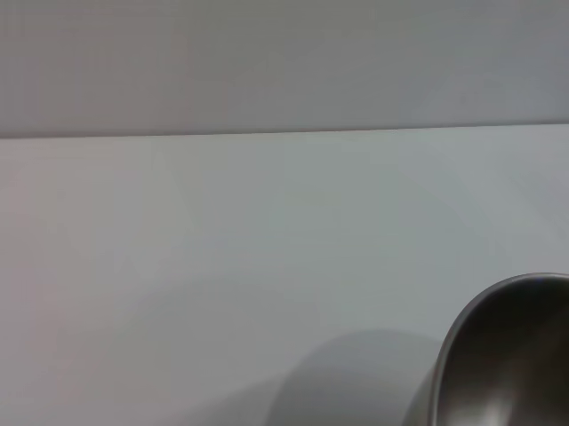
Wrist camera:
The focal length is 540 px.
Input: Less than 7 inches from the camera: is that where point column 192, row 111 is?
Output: Nope
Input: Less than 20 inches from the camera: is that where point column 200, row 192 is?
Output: Yep
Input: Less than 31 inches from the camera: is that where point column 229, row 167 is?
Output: Yep
